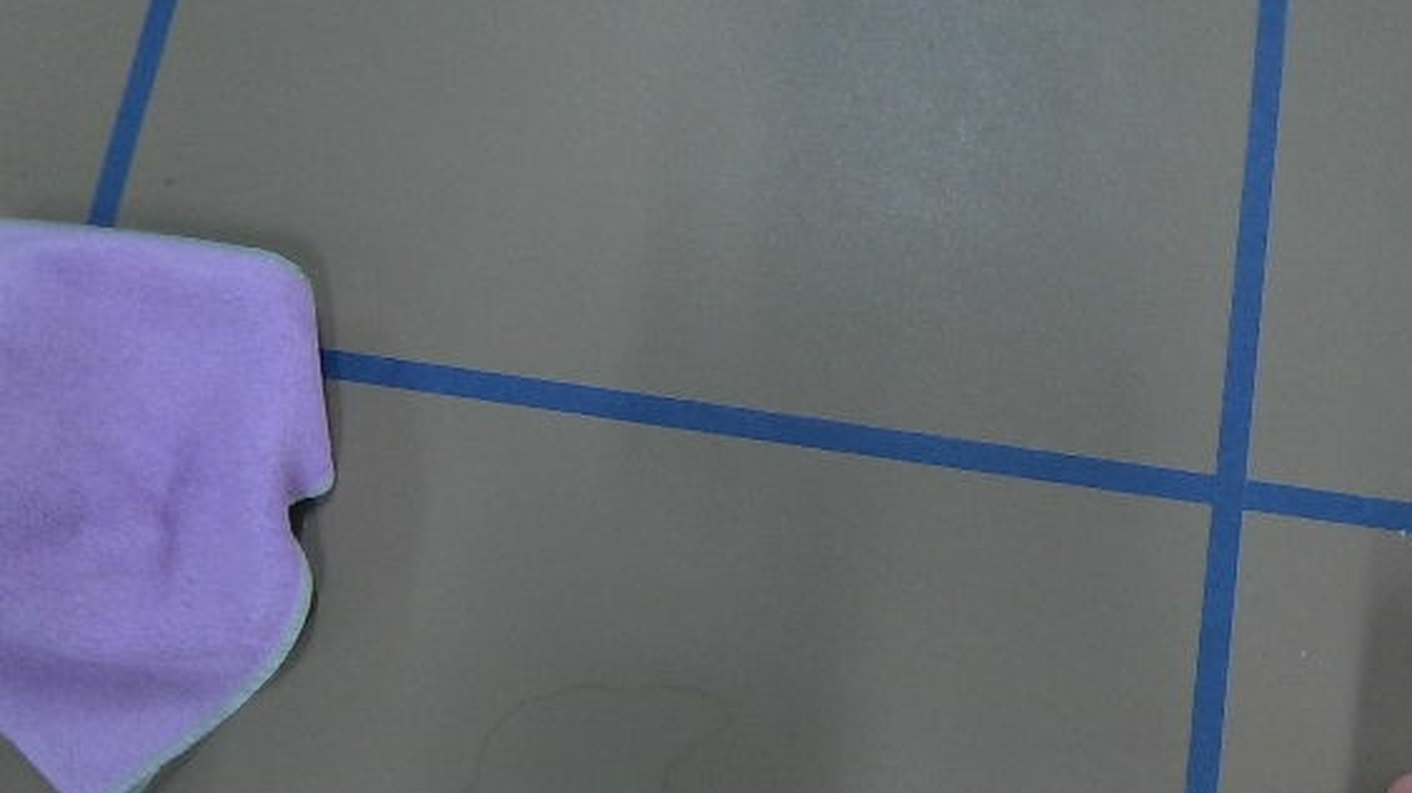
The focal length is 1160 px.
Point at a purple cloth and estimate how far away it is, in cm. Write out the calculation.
Position in the image: (163, 421)
Endpoints: (166, 238), (166, 761)
Span in the image = 761 - 238 = 523 px
True span ≈ 16.7 cm
Distance from the camera = focal length · true span / span in the image = 1160 · 16.7 / 523 = 37.0 cm
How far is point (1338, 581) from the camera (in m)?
0.38
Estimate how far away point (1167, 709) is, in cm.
37.0
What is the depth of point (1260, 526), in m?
0.38
